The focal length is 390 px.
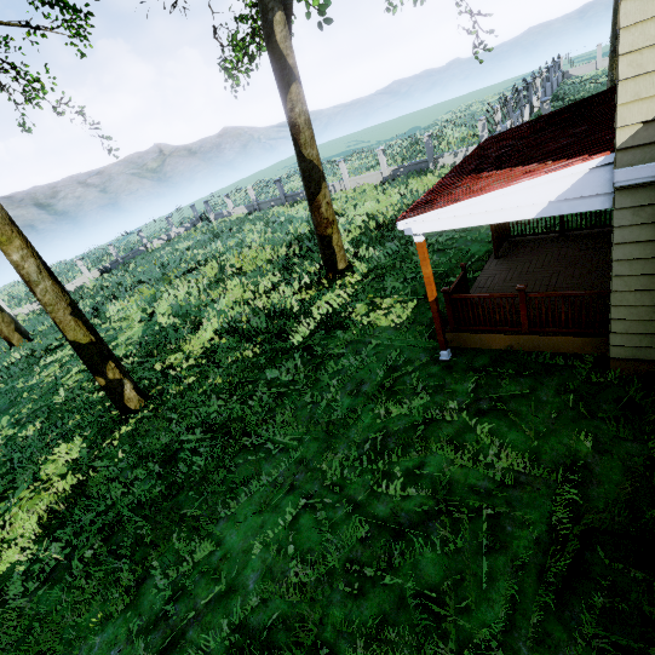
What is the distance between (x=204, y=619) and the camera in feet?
17.1

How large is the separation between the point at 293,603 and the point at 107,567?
3659mm

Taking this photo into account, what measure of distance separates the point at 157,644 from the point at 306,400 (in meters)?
4.88

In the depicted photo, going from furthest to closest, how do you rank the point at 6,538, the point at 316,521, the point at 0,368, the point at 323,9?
the point at 0,368 → the point at 6,538 → the point at 323,9 → the point at 316,521

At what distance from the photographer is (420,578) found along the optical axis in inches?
188

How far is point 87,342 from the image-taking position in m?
10.3

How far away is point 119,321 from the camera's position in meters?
19.9

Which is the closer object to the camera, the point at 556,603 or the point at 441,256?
the point at 556,603

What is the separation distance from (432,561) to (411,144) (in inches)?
1443

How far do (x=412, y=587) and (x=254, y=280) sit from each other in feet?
48.0

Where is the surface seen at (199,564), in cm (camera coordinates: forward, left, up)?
(599, 204, -377)

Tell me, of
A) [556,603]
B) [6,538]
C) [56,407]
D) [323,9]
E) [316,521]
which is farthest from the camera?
[56,407]

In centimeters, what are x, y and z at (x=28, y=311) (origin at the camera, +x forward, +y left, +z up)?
(2893, 2232, 114)

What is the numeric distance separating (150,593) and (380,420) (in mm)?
4693

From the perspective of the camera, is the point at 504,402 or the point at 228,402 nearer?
the point at 504,402

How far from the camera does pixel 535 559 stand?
4536mm

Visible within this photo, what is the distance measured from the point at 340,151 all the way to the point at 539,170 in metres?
62.1

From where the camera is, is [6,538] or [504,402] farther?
[6,538]

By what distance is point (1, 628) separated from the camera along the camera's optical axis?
602cm

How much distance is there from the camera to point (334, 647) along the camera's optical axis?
443 centimetres

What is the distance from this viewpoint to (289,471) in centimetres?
707

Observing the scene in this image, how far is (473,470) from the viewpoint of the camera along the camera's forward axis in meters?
5.84

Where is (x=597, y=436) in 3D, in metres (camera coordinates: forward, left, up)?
(5.66, -3.98, -1.61)
